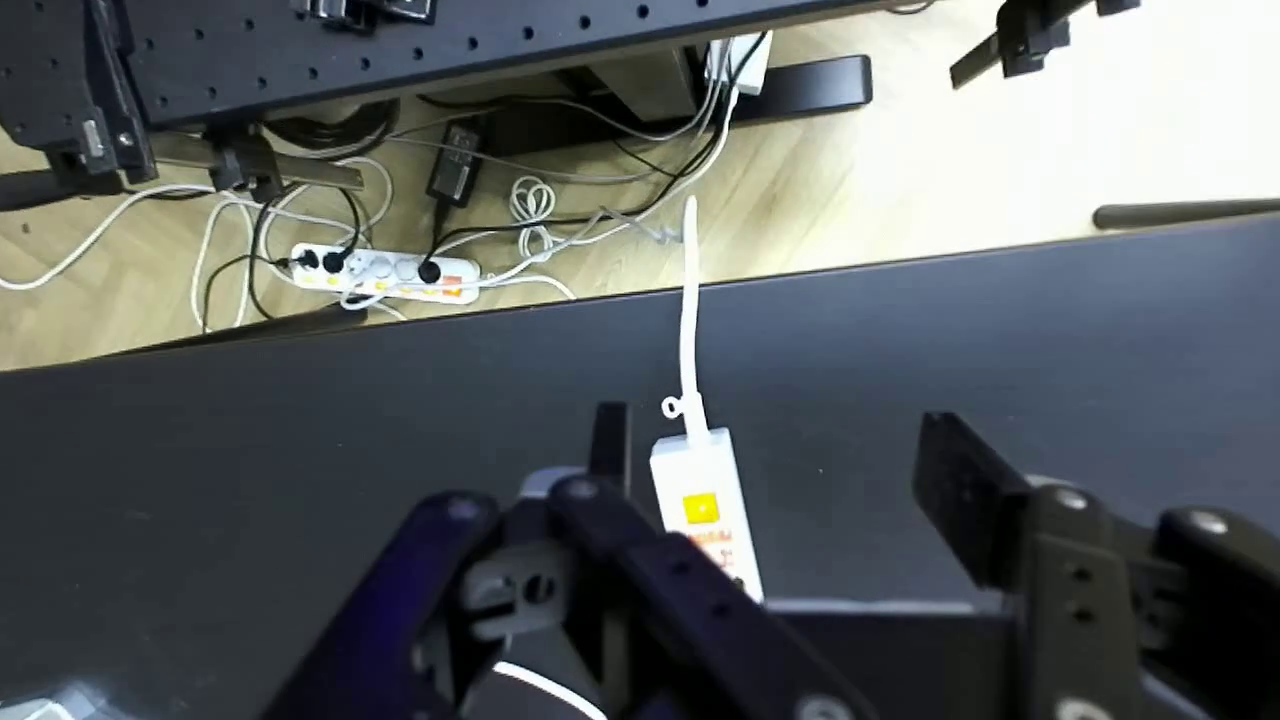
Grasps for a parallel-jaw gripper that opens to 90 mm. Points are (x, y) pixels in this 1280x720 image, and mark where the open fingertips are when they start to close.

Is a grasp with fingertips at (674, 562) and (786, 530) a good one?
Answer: No

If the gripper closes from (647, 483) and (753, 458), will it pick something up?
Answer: Yes

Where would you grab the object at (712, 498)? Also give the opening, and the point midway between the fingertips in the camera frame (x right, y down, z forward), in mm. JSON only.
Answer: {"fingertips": [[638, 437], [744, 418]], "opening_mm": 69, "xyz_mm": [30, 42, 475]}

